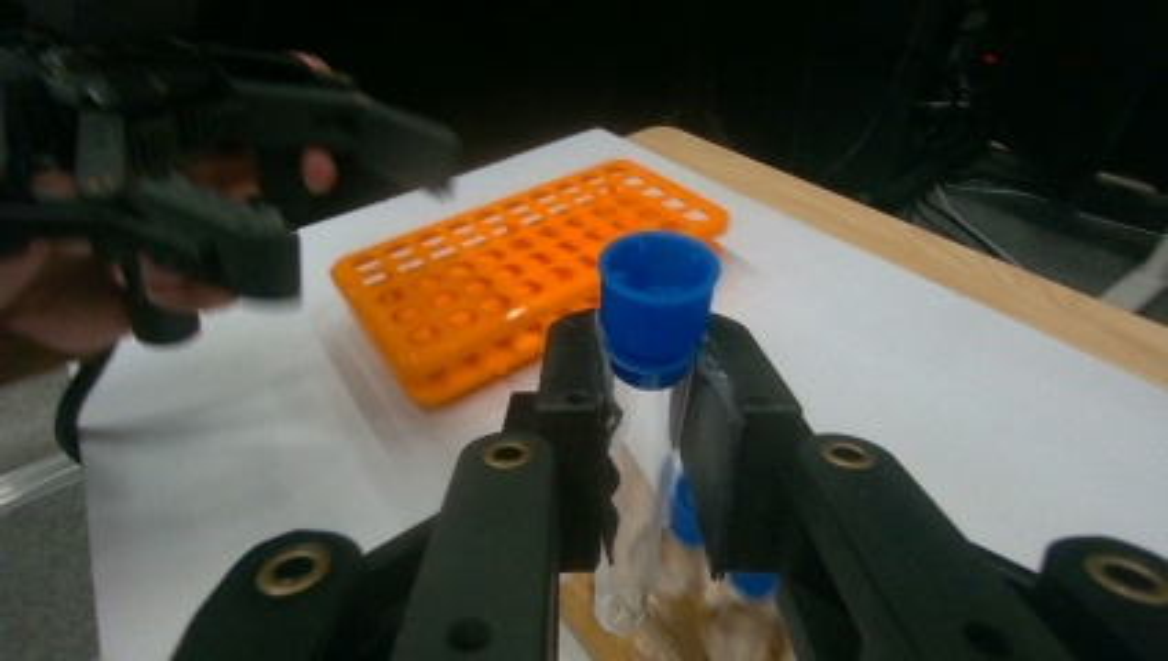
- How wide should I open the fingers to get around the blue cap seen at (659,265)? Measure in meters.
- Approx. 0.013 metres
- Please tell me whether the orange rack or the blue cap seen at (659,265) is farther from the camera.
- The orange rack
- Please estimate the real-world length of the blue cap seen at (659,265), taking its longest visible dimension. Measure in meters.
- Approx. 0.020 metres
